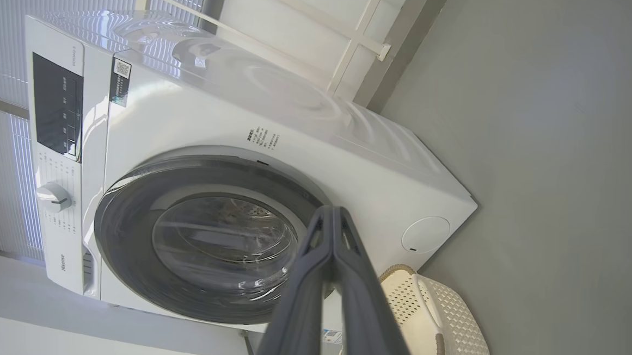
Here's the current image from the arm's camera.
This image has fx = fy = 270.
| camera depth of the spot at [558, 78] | 454 millimetres |
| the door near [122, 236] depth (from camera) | 490 millimetres |
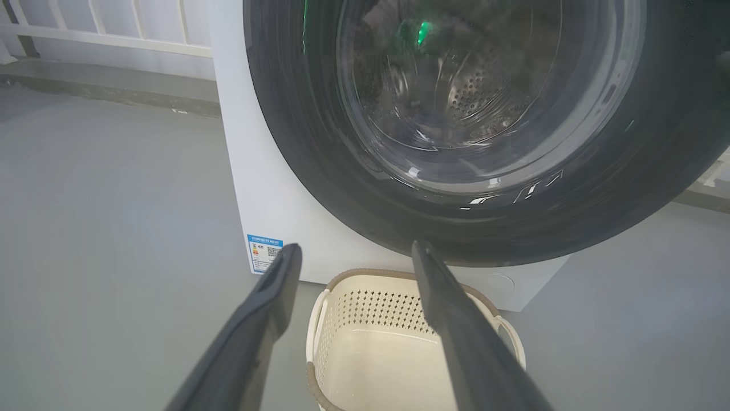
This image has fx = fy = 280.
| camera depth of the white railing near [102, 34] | 930 millimetres |
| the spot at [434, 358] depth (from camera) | 471 millimetres |
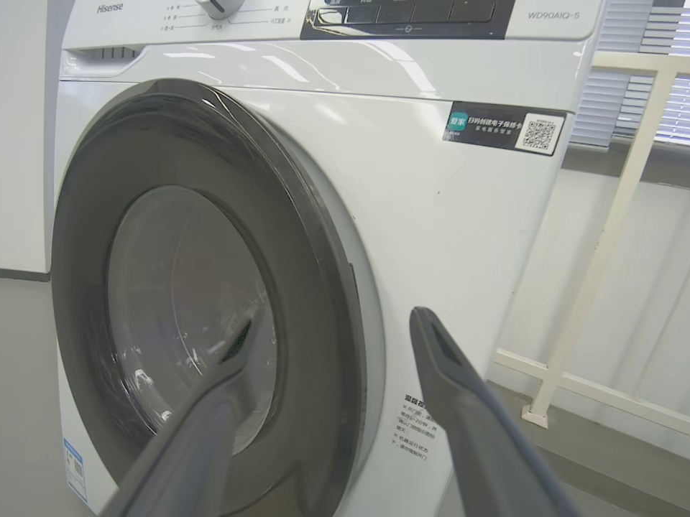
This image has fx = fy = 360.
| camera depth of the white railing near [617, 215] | 809 millimetres |
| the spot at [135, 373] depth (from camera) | 444 millimetres |
